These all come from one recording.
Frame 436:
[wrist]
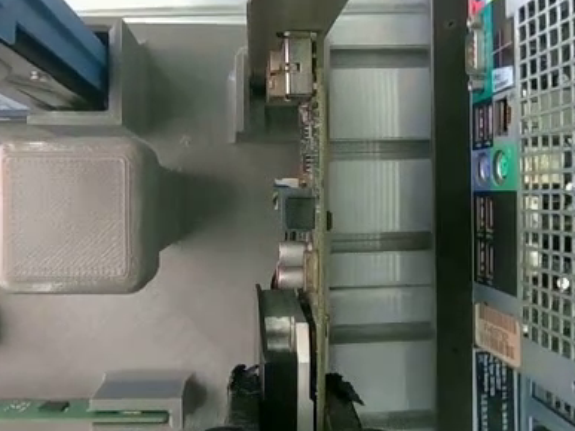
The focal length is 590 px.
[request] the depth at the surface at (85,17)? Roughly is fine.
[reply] roughly 9 in
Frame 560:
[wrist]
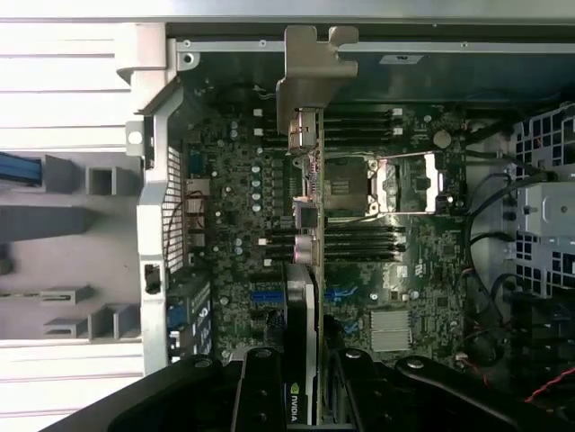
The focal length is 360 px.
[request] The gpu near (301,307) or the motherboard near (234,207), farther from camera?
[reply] the motherboard
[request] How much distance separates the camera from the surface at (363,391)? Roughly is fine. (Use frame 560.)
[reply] roughly 3 in
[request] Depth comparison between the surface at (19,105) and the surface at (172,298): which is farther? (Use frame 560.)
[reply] the surface at (19,105)
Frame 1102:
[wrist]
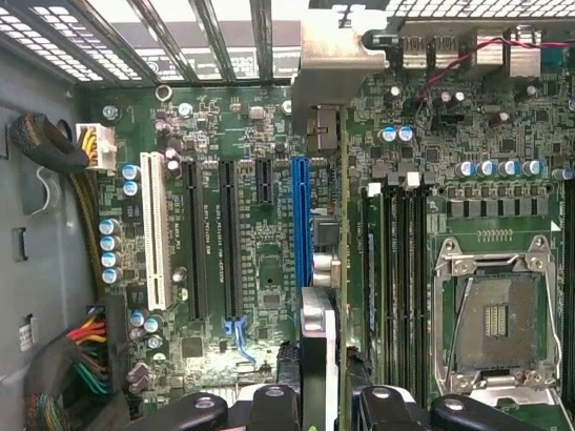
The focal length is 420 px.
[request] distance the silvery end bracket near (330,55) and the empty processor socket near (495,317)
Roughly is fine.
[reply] roughly 8 in
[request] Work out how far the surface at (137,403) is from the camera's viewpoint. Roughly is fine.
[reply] roughly 9 in
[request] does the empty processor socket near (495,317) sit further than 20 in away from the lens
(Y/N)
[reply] N
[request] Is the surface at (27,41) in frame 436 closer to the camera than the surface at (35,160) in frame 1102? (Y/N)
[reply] Y
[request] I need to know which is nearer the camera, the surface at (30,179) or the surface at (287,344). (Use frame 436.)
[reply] the surface at (30,179)
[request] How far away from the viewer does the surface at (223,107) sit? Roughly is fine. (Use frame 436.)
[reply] roughly 10 in
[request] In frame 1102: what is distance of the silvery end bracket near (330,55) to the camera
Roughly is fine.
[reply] roughly 5 in
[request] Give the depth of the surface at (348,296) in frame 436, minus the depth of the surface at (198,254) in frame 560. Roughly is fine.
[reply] -5 in
